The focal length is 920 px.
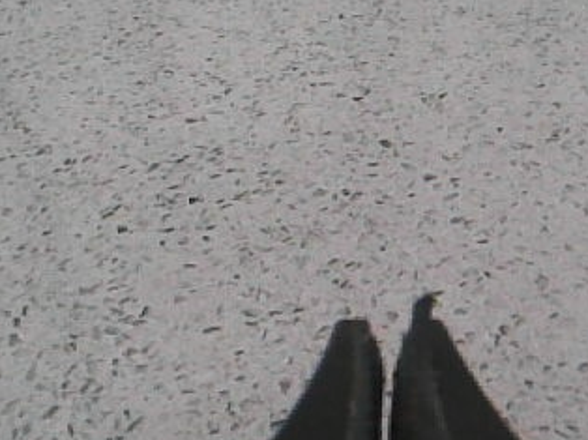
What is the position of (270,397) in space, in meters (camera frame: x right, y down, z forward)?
(-0.004, 0.032, 0.176)

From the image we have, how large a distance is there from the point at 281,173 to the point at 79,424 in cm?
7.7

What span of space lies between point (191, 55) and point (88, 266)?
0.090 metres

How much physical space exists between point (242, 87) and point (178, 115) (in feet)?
0.065

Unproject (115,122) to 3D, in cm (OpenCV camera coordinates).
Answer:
(-4.7, -2.6, 25.1)

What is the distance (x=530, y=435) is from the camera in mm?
162

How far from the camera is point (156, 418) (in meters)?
0.175

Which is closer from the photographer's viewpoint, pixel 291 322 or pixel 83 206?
pixel 291 322

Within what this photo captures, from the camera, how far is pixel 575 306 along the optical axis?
182 mm

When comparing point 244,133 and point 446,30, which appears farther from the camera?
point 446,30

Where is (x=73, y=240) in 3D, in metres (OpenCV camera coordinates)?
(-0.049, 0.004, 0.216)

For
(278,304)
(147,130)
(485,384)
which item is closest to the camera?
(485,384)

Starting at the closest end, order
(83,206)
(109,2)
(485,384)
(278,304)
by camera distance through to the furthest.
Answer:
(485,384) < (278,304) < (83,206) < (109,2)

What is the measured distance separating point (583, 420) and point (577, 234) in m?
0.048

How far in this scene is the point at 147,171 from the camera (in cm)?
23.3

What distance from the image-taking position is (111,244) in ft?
0.701

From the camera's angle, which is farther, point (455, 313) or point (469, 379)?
point (455, 313)

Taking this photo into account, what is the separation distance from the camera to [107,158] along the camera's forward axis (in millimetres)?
239

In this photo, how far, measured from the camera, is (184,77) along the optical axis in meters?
0.265

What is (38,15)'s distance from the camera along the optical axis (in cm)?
30.5

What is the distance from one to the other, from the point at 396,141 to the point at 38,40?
12.7 centimetres

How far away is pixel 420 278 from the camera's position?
0.193 meters
